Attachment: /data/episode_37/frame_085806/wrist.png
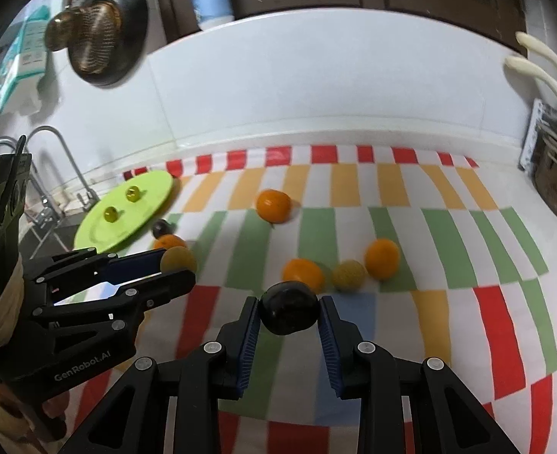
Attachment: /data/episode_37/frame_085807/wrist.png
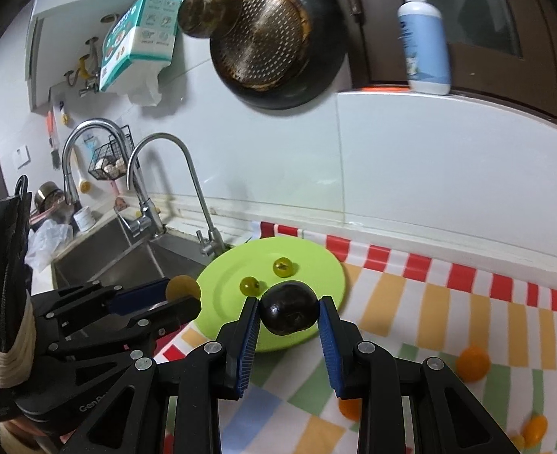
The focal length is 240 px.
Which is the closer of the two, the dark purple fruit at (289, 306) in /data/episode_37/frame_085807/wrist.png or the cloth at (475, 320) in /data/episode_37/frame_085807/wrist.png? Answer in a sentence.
Checking the dark purple fruit at (289, 306) in /data/episode_37/frame_085807/wrist.png against the cloth at (475, 320) in /data/episode_37/frame_085807/wrist.png, the one with less depth is the dark purple fruit.

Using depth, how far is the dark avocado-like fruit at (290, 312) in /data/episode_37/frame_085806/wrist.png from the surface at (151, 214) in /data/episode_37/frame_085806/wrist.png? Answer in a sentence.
The surface at (151, 214) in /data/episode_37/frame_085806/wrist.png lies at a distance from the dark avocado-like fruit at (290, 312) in /data/episode_37/frame_085806/wrist.png of about 0.281 m.

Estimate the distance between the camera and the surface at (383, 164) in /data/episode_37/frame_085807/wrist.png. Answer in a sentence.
Measured from the camera, the surface at (383, 164) in /data/episode_37/frame_085807/wrist.png is 0.293 m away.

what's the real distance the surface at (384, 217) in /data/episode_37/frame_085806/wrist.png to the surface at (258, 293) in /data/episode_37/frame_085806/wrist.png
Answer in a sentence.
The distance of the surface at (384, 217) in /data/episode_37/frame_085806/wrist.png from the surface at (258, 293) in /data/episode_37/frame_085806/wrist.png is about 0.162 m.

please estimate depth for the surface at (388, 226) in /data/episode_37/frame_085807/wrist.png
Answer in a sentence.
From where the picture was taken, the surface at (388, 226) in /data/episode_37/frame_085807/wrist.png is about 0.333 m away.

